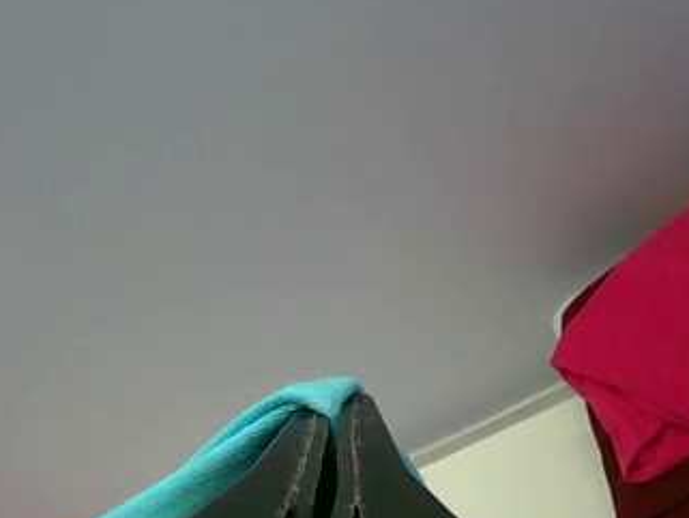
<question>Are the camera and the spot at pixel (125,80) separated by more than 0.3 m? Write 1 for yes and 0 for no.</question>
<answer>1</answer>
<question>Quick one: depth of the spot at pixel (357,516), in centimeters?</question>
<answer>~9.1 cm.</answer>
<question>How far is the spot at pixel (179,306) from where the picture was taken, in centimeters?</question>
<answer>~85.9 cm.</answer>
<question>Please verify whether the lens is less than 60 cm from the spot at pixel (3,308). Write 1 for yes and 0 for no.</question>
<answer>0</answer>
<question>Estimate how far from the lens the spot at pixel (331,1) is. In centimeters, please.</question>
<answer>~71.1 cm.</answer>
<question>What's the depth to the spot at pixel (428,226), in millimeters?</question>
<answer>~828 mm.</answer>
